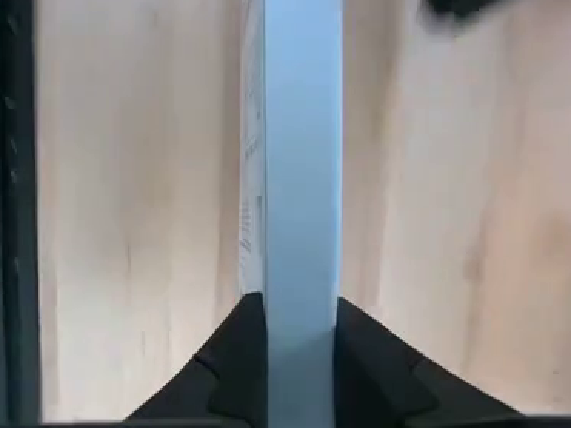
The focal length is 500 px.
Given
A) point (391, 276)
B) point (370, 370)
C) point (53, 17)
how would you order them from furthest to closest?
point (391, 276)
point (53, 17)
point (370, 370)

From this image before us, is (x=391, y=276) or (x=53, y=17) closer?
(x=53, y=17)

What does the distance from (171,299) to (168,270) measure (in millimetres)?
12

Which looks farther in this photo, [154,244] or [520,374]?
[520,374]

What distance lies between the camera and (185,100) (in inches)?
7.60

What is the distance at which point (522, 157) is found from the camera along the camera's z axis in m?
0.22

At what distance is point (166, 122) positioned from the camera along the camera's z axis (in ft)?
0.63

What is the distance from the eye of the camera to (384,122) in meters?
0.21

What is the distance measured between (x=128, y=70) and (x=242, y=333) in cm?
13.9

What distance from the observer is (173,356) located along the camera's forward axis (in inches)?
7.98

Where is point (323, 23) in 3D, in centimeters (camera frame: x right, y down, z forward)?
(0.6, -3.1, 8.4)

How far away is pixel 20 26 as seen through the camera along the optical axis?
18.0 centimetres

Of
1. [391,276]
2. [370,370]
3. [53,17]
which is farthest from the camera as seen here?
[391,276]

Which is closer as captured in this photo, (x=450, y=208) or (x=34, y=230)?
(x=34, y=230)

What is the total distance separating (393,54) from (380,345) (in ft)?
0.50

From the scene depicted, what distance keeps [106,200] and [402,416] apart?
0.16 metres

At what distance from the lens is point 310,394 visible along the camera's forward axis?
0.272ft

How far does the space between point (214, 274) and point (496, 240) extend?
12.1 centimetres

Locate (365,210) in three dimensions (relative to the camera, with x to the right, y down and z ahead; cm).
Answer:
(3.3, -0.1, 20.9)

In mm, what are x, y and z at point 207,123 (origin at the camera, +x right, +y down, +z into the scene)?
(-31, -35, 195)

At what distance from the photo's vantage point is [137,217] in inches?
7.66

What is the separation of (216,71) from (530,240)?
0.15m

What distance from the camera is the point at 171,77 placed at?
19.1 centimetres
